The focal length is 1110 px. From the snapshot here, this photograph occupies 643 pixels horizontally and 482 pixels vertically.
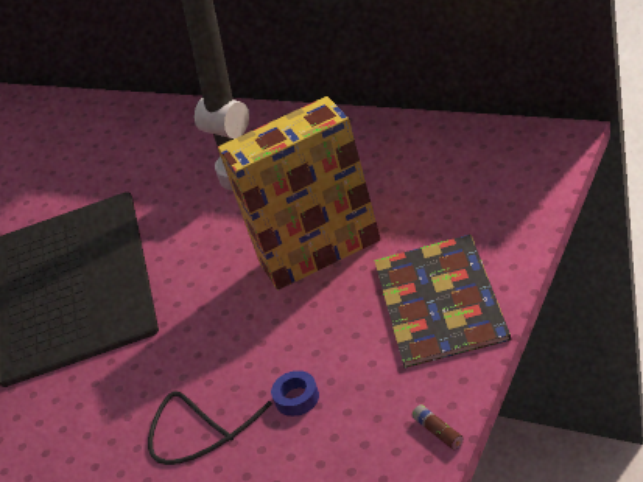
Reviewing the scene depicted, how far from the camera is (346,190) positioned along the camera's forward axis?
1434mm

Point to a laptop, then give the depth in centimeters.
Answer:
(5, 286), 160.0 centimeters

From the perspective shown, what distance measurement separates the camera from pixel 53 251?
1.638 m

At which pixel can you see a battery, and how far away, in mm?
(438,426), 1226 mm

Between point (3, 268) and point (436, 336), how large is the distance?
68.1 cm

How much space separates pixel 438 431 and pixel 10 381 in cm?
58.4

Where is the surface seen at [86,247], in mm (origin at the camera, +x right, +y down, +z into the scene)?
(-345, 10, 1625)

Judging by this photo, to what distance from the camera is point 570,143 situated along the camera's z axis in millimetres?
1565

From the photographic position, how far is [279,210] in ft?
4.613

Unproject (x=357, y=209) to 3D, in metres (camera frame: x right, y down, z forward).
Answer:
(0.047, -0.042, 1.458)

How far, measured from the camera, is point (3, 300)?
5.173ft

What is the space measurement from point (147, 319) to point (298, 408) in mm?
286

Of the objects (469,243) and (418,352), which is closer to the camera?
(418,352)

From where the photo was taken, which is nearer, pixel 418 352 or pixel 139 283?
pixel 418 352

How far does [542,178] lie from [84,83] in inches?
35.57

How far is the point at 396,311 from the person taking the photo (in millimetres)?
1384

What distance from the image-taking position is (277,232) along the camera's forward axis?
56.06 inches

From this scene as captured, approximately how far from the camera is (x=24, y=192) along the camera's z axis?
179.6cm

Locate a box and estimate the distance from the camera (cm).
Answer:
(301, 192), 140.5 cm
